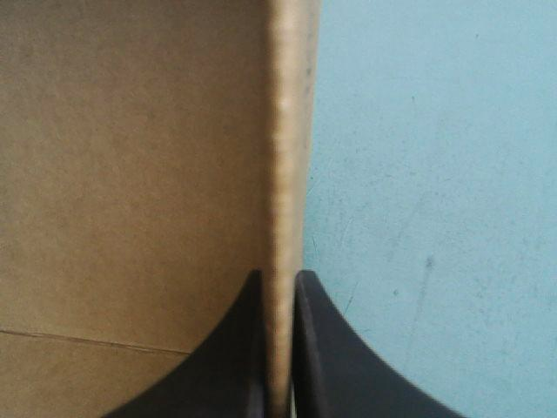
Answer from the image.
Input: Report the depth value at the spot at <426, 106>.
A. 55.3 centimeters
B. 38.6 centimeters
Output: B. 38.6 centimeters
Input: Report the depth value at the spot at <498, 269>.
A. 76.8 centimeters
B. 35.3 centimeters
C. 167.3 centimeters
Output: B. 35.3 centimeters
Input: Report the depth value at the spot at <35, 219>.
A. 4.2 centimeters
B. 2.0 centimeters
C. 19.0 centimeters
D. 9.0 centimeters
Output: C. 19.0 centimeters
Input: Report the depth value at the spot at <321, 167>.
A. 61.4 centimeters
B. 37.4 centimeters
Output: B. 37.4 centimeters
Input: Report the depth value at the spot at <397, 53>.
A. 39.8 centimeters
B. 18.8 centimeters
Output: A. 39.8 centimeters
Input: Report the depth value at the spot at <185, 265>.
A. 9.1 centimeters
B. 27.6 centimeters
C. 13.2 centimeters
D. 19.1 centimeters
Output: D. 19.1 centimeters
